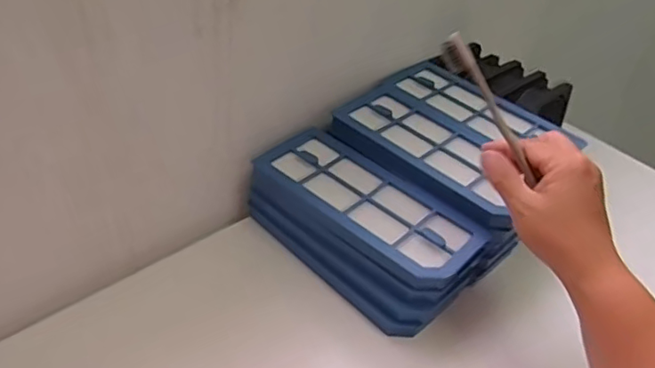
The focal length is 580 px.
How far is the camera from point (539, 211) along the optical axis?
0.395 m

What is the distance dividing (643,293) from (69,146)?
1.336 feet

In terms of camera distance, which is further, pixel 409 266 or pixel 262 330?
pixel 262 330

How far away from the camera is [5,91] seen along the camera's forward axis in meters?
0.361

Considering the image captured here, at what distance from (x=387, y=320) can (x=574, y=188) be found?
7.49 inches

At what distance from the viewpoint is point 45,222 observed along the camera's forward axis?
0.429 m

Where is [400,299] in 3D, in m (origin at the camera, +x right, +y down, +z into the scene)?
(0.061, 0.095, 0.479)

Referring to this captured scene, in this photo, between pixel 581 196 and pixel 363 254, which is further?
pixel 363 254

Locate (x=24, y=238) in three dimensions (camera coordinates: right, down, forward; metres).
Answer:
(-0.221, 0.040, 0.423)

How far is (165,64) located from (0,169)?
0.440ft

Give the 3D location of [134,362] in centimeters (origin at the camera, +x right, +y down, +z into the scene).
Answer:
(-15.7, 14.5, 47.2)

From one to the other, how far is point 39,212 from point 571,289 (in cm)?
38.0

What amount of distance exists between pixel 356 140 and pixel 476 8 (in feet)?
0.980

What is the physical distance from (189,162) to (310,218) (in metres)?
0.117

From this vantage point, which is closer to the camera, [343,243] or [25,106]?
[25,106]

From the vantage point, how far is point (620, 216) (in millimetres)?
761

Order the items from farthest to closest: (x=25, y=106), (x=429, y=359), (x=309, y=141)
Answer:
(x=309, y=141), (x=429, y=359), (x=25, y=106)

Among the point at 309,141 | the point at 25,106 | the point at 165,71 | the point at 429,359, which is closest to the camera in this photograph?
the point at 25,106

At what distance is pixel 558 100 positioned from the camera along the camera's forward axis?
678 mm

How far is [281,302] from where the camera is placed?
0.527 m

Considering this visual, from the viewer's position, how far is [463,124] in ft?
1.930

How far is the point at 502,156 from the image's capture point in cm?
42.6

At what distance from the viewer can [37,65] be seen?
0.367 meters
